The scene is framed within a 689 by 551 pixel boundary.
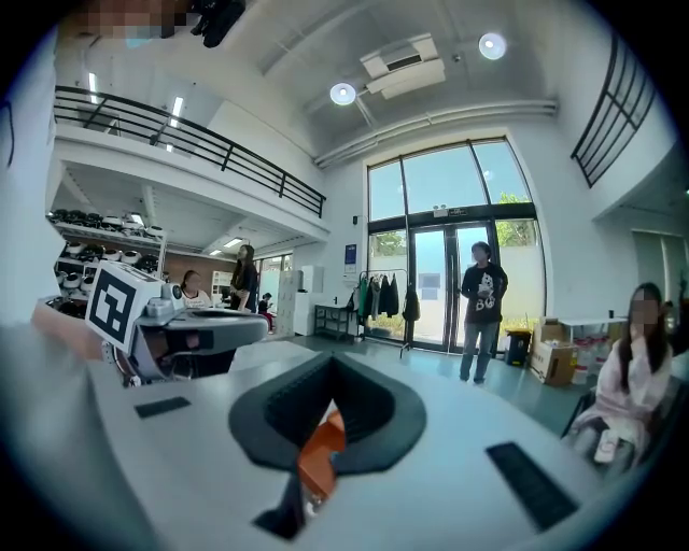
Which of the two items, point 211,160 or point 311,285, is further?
point 311,285

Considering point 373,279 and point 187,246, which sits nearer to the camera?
point 373,279

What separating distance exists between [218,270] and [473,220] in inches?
319.53

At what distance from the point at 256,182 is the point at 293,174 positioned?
1084 millimetres

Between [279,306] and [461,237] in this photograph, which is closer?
[461,237]

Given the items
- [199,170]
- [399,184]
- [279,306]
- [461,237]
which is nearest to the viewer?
[199,170]

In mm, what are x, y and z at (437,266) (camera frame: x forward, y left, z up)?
(2778, -1892, 165)

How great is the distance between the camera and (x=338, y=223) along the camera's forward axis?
3.88 m

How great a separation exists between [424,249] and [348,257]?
163.0 centimetres

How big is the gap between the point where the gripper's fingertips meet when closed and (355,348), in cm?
320.1

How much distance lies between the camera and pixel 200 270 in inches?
207.03

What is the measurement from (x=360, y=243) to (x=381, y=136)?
8.566 feet

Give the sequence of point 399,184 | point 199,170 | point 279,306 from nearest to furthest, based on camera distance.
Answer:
point 199,170
point 399,184
point 279,306

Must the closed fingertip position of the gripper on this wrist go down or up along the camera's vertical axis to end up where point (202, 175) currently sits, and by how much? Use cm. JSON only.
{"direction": "up", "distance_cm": 154.8}

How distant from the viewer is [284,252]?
510.6 cm

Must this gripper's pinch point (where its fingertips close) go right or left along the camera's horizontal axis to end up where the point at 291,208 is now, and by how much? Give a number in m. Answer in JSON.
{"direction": "left", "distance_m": 0.946}

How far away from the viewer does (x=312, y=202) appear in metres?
3.92

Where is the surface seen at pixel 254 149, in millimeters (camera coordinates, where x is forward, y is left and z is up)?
(2614, 1692, 2584)

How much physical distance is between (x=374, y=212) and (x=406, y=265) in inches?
59.31

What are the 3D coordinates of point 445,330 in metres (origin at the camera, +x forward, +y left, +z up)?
(2.583, -1.984, -1.031)

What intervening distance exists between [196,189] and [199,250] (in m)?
4.73

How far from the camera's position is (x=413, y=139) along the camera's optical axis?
2801 mm

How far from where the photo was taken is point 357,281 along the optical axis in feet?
11.26

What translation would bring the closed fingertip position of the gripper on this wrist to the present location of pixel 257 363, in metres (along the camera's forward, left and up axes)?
(0.546, 0.360, -0.355)

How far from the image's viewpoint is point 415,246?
307.0cm

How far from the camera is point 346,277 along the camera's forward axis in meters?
3.62

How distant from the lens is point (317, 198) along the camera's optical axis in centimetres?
402.4
